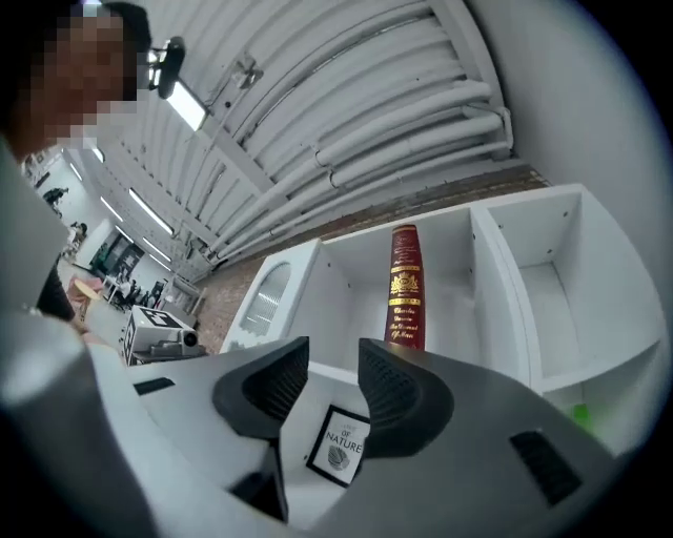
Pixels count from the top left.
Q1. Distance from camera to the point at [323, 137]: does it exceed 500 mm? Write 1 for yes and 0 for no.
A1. 1

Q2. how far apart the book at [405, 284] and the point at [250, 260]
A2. About 2011 mm apart.

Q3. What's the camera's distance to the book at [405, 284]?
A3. 233 mm, roughly.

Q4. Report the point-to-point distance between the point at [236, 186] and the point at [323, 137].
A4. 1203 mm

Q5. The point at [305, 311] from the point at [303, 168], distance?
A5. About 887 mm, straight-line.

